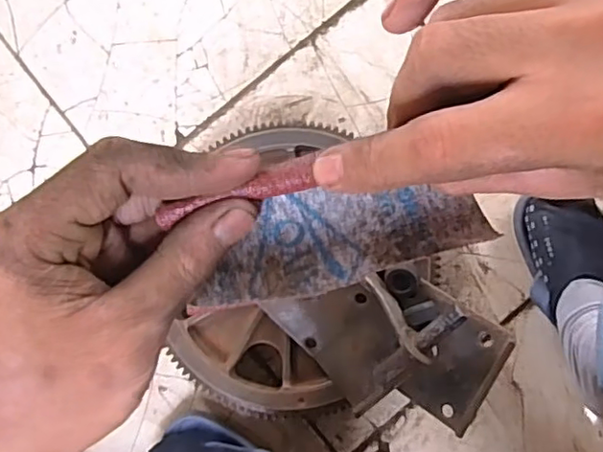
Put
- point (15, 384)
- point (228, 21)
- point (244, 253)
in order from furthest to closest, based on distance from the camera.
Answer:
point (228, 21) > point (244, 253) > point (15, 384)

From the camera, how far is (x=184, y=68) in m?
0.750

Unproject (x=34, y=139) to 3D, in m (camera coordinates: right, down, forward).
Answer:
(-0.325, -0.106, 0.754)

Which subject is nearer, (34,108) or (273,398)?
(273,398)

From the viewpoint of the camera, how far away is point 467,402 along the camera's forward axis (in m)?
0.564

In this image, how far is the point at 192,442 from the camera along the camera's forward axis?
664 millimetres

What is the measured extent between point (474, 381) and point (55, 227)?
47.8 cm

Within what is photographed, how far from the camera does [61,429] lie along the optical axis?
0.188m

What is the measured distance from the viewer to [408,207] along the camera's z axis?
0.202 m

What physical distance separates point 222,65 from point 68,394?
0.610m

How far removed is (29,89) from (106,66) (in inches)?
3.97

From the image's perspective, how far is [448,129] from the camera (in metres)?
0.152

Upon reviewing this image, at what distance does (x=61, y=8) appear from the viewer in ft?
2.546

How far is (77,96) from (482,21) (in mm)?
693

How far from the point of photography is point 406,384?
0.591 meters

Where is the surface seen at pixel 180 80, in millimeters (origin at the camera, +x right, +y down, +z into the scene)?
(-147, -178, 749)

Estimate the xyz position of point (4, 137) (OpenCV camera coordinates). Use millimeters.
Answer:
(-362, -108, 758)

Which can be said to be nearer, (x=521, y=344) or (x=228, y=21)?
(x=521, y=344)

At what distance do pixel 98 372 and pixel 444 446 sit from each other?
0.558 meters

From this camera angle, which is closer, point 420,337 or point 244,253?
point 244,253

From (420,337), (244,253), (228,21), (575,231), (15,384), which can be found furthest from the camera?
(228,21)

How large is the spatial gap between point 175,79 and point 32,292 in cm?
61.1

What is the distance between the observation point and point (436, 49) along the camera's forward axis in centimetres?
16.1
